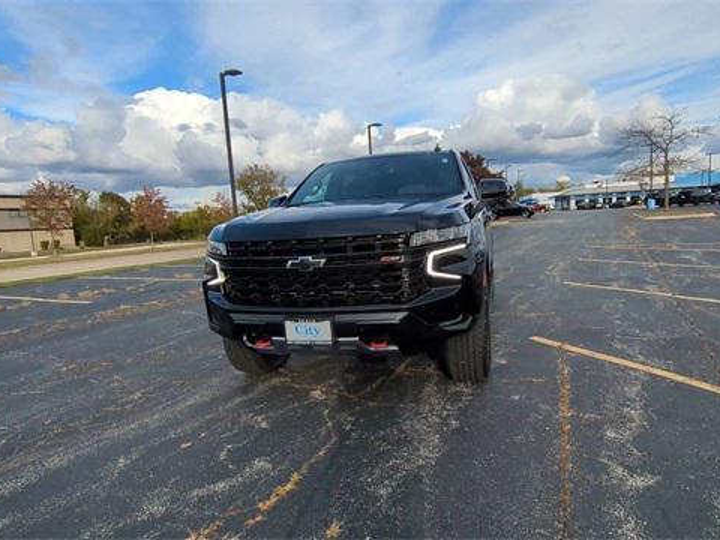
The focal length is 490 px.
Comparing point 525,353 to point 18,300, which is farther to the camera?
point 18,300

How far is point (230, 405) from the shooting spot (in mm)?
3581

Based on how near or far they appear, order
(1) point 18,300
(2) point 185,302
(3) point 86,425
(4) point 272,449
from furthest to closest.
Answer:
(1) point 18,300 > (2) point 185,302 > (3) point 86,425 > (4) point 272,449

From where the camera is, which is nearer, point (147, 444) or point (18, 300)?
point (147, 444)

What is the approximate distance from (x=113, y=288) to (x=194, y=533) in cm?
1014

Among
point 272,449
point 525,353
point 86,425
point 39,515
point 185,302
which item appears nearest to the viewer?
point 39,515

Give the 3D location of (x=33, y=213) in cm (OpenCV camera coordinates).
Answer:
(-2172, -374, 3262)

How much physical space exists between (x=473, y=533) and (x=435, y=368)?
6.66 feet

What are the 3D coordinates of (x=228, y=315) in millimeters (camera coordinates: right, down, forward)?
(-886, 309, 3296)

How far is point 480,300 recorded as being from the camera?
10.2 feet

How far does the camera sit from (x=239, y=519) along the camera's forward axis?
2251mm

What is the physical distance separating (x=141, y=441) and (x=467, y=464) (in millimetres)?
2029

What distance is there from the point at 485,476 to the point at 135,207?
41.0m

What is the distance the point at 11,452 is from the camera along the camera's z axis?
10.2 ft

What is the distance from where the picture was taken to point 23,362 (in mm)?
5206

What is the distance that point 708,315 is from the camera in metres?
5.33

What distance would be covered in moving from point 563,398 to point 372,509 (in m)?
1.76

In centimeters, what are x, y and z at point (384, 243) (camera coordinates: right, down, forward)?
(15, -16, 295)

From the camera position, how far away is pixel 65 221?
110ft

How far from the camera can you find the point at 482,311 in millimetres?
3219

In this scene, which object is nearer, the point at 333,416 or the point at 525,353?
the point at 333,416

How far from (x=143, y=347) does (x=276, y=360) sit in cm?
209

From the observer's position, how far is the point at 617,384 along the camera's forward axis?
3548 mm
